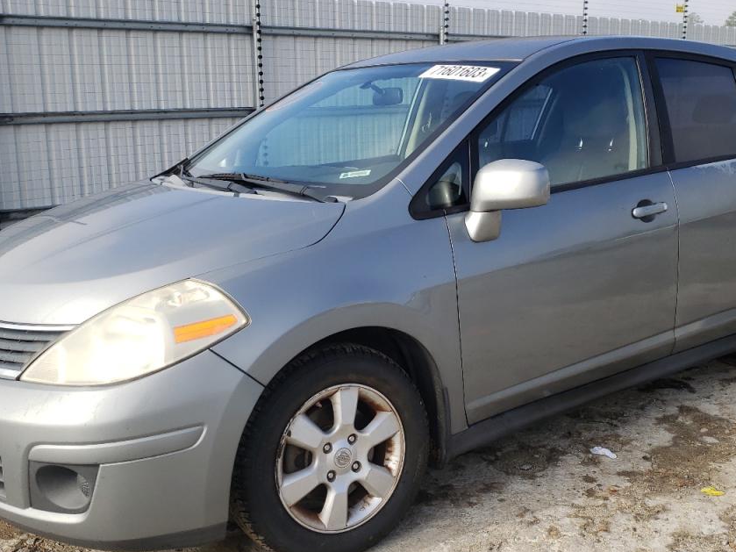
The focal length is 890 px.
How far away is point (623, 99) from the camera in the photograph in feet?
12.3

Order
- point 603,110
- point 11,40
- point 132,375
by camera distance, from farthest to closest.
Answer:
point 11,40 → point 603,110 → point 132,375

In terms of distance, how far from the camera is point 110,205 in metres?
3.36

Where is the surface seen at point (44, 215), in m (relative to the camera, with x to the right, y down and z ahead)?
(-1.26, -0.23, 3.49)

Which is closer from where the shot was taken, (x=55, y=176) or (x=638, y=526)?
(x=638, y=526)

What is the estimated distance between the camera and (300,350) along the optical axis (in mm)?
2632

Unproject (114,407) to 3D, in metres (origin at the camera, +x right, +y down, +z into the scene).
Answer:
(-0.69, 0.36, 2.42)

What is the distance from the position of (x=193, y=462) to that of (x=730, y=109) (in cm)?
312

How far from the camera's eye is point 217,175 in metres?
3.59

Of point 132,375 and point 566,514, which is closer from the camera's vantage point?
point 132,375

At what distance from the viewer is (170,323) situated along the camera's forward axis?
251cm

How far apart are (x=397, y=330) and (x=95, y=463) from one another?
3.31ft

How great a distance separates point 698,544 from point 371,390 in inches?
48.5

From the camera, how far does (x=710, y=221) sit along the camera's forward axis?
3899 millimetres

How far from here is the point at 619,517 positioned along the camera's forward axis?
10.4 feet

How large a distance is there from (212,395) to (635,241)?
6.30 feet

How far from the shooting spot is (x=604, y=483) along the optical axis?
3441 millimetres

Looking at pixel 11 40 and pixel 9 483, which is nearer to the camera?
pixel 9 483

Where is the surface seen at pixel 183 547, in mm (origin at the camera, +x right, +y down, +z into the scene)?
(-537, 791, 2596)

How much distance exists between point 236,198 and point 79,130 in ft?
23.4

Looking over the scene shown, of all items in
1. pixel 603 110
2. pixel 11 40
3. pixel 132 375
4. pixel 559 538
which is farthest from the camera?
pixel 11 40

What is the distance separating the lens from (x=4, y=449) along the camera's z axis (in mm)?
2516

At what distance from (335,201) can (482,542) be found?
1.26m
